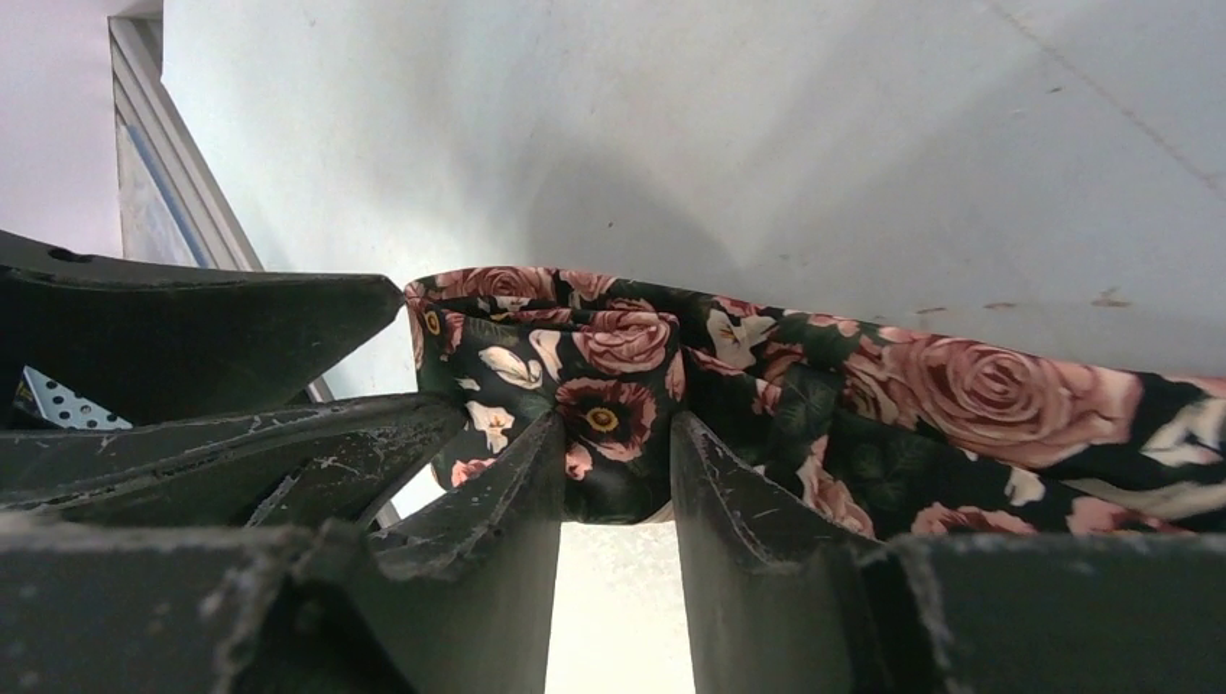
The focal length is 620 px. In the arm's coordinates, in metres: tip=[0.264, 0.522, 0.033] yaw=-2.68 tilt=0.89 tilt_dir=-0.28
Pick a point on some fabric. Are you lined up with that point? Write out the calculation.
Fabric: pixel (926, 433)
Spot straight below the gripper: (615, 422)
Gap right in the picture: about 0.064 m
Gap up in the picture: about 0.013 m
Picture right, in the arm's axes = (cos(yaw), sin(yaw)) = (cos(-2.68), sin(-2.68)) = (-0.895, -0.445)
Picture up, in the arm's axes = (-sin(yaw), cos(yaw)) = (0.445, -0.895)
Move = gap right * picture right + gap up * picture up = 0.064 * (-0.895, -0.445) + 0.013 * (0.445, -0.895) = (-0.051, -0.040) m
Target = tip + move = (0.264, 0.522) + (-0.051, -0.040) = (0.213, 0.482) m
Distance to move = sqrt((-0.051)^2 + (-0.040)^2) = 0.065 m
Lined up (within 0.02 m)? 0.065 >= 0.02, so no
